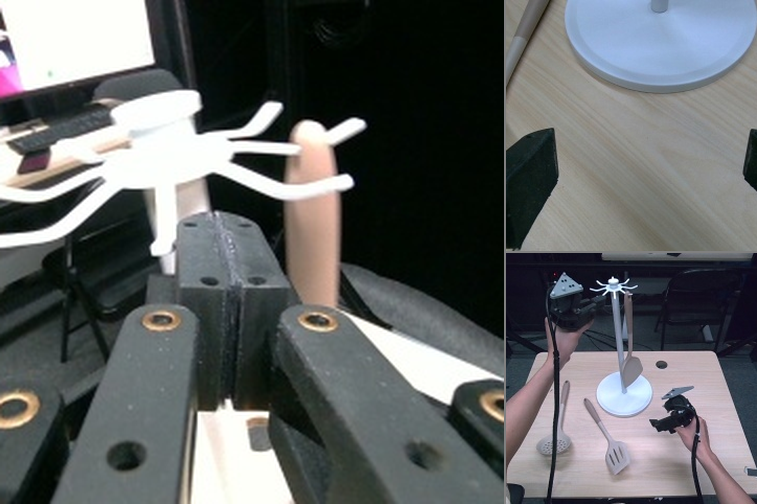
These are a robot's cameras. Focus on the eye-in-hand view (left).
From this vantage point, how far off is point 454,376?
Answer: Its depth is about 24.0 inches.
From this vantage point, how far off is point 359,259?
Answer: Its depth is about 66.2 inches.
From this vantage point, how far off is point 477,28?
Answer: Its depth is about 43.3 inches.
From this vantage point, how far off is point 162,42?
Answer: Its depth is about 66.2 inches.
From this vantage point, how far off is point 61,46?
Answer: Its depth is about 55.5 inches.
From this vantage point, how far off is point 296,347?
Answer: Its depth is about 2.8 inches.
